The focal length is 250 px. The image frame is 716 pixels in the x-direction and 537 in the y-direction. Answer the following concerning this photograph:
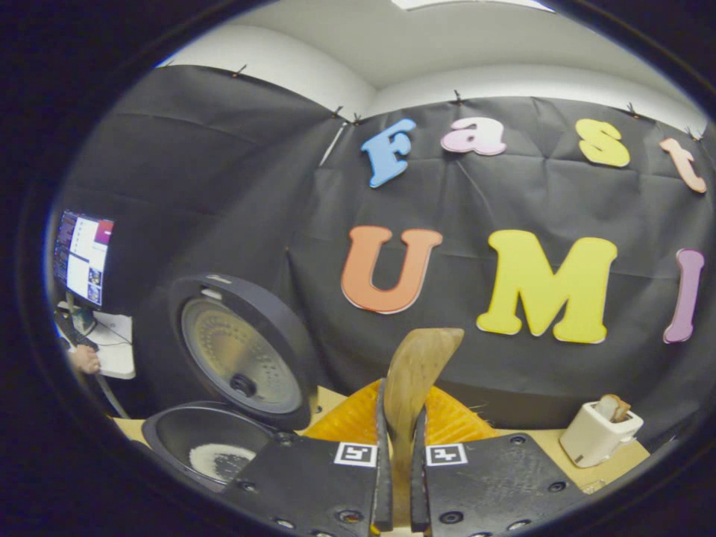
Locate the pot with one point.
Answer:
(209, 447)

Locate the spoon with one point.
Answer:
(418, 365)

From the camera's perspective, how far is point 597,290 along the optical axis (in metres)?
0.39

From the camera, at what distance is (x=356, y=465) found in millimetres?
50

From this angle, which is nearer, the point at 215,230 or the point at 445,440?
the point at 445,440

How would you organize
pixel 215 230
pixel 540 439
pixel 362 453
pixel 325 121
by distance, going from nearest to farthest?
pixel 362 453 < pixel 540 439 < pixel 215 230 < pixel 325 121

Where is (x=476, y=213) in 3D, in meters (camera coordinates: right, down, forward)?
(0.343, -0.193, 0.649)

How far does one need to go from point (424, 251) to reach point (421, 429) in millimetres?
673

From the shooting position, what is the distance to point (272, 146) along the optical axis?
984mm

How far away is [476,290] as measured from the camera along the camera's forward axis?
59.5 cm

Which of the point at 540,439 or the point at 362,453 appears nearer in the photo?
the point at 362,453

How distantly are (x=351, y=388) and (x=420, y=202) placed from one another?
0.75 m

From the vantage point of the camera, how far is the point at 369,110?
3.884ft

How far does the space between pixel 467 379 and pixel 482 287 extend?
11.27 inches

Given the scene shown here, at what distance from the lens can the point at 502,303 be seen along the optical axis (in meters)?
0.55

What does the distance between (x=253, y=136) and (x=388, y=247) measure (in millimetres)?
997

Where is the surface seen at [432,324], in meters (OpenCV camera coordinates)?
(0.206, 0.174, 0.639)

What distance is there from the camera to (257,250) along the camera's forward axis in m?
0.94

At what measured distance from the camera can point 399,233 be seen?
0.78 m
